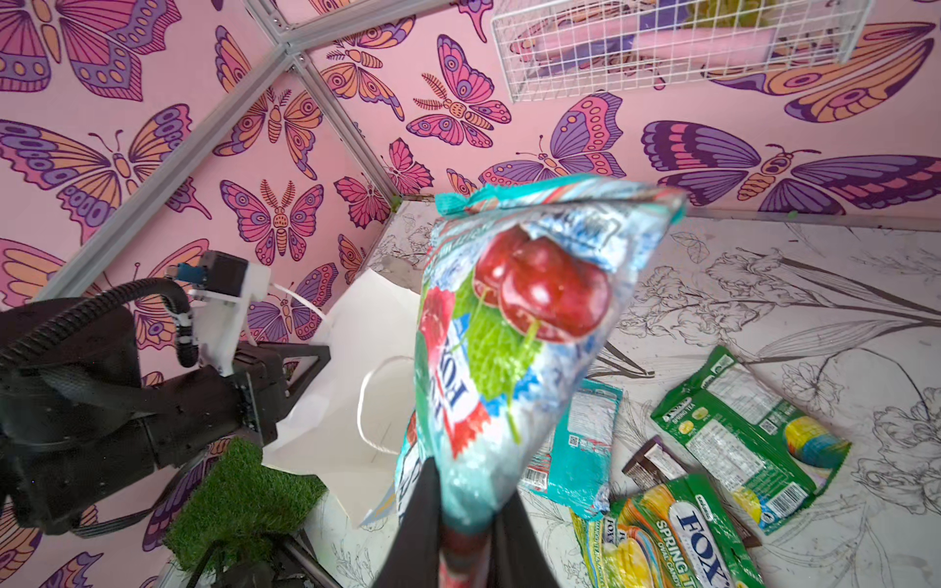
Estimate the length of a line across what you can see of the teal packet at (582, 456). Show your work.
Actual size ≈ 16.7 cm
Edges: (559, 503), (617, 389)
Size in pixels = √((617 - 559)² + (503 - 389)²) = 128 px
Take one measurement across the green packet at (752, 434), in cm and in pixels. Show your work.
Actual size ≈ 11.9 cm
Edges: (712, 475), (787, 401)
Size in pixels = √((787 - 712)² + (475 - 401)²) = 105 px
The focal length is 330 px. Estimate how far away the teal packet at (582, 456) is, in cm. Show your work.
Distance from the camera = focal length · actual size / size in pixels = 330 · 16.7 / 128 = 43.1 cm
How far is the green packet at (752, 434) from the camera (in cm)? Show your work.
Distance from the camera = focal length · actual size / size in pixels = 330 · 11.9 / 105 = 37.4 cm
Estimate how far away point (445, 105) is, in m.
0.65
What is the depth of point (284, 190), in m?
0.71
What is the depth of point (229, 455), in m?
0.66
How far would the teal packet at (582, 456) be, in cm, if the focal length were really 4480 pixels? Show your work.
Distance from the camera = focal length · actual size / size in pixels = 4480 · 16.7 / 128 = 584.5 cm
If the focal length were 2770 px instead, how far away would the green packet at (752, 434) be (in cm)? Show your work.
Distance from the camera = focal length · actual size / size in pixels = 2770 · 11.9 / 105 = 313.9 cm
